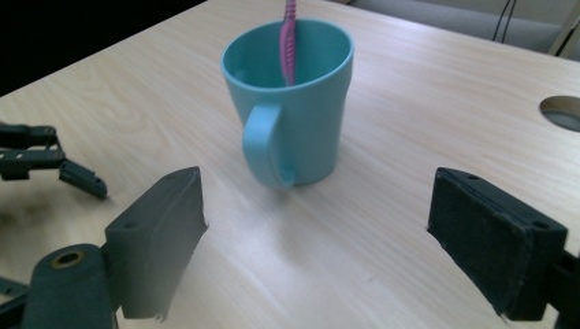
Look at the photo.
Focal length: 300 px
i need the depth for the mug at (290, 103)
Report lengths in m. Return JSON.
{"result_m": 0.171}

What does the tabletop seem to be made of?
It seems to be made of light-coloured wood or a wood-look laminate.

How far into the scene is pixel (229, 295), counting from the camera? Report lengths in m. Return JSON.
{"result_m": 0.194}

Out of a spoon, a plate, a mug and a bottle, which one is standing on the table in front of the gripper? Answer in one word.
Mug

Pixel (404, 184): less than 0.3 m from camera? Return JSON.
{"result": true}

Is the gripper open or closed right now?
The gripper is open, with a wide gap between its two jaws.

